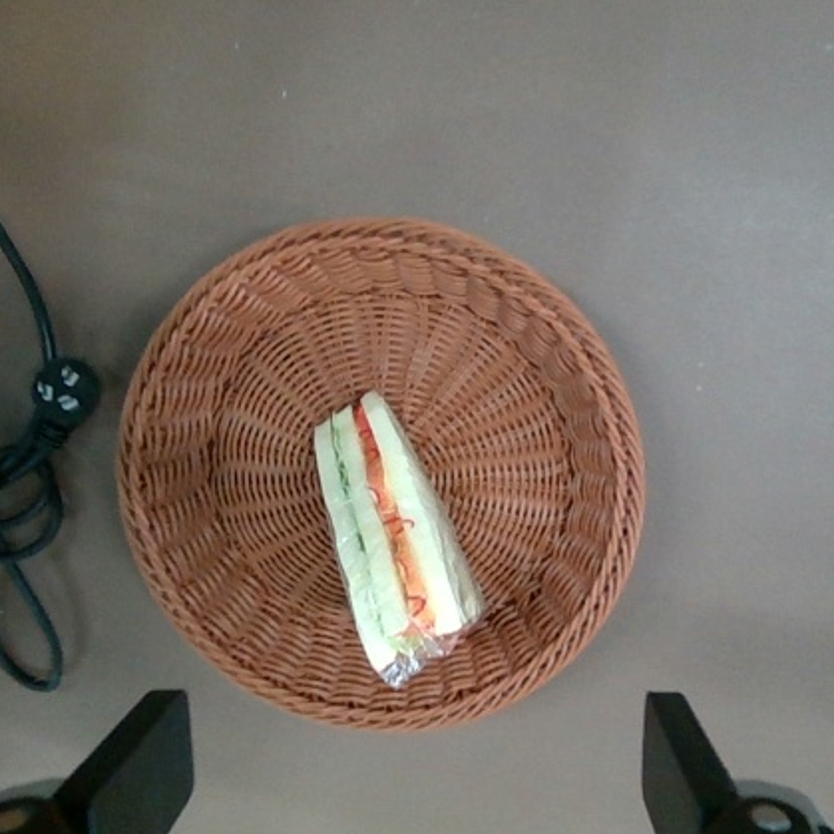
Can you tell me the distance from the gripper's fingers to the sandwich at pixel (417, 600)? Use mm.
213mm
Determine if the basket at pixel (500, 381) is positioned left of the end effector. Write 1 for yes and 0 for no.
0
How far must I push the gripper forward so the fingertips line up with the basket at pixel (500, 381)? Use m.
0.298m
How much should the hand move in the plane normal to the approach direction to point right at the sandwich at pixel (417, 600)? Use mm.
left 18mm and down 52mm
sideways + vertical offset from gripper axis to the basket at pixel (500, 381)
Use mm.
right 25mm and up 48mm
